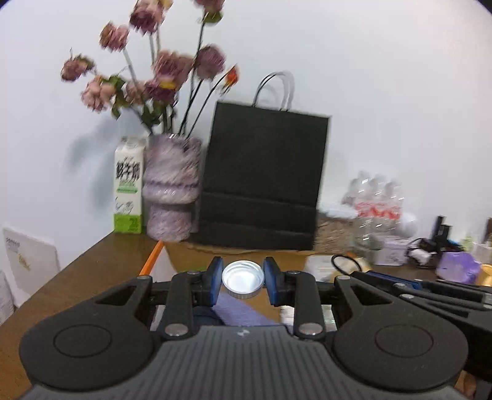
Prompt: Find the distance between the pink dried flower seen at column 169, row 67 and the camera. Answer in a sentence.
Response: From the lens, the pink dried flower seen at column 169, row 67 is about 33.5 cm away.

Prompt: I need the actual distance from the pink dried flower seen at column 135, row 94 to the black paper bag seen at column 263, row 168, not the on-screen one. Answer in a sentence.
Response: The actual distance between the pink dried flower seen at column 135, row 94 and the black paper bag seen at column 263, row 168 is close to 33.6 cm.

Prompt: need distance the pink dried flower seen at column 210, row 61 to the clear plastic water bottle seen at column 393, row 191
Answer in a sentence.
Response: Taking depth into account, the pink dried flower seen at column 210, row 61 and the clear plastic water bottle seen at column 393, row 191 are 59.7 cm apart.

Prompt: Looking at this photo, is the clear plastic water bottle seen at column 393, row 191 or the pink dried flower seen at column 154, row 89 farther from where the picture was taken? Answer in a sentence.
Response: Between the clear plastic water bottle seen at column 393, row 191 and the pink dried flower seen at column 154, row 89, the one lying at greater depth is the clear plastic water bottle.

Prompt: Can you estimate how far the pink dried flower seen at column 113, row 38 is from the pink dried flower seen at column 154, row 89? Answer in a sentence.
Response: distance from the pink dried flower seen at column 154, row 89 to the pink dried flower seen at column 113, row 38 is roughly 17.5 cm

